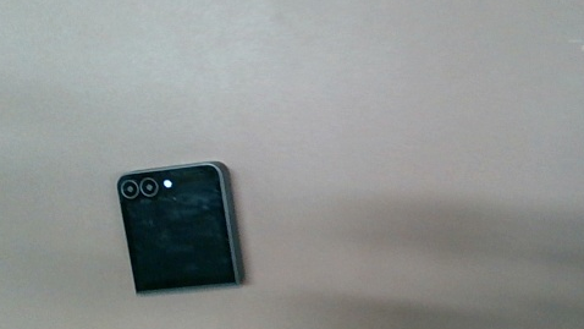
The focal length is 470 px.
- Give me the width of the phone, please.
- ~3.0 inches
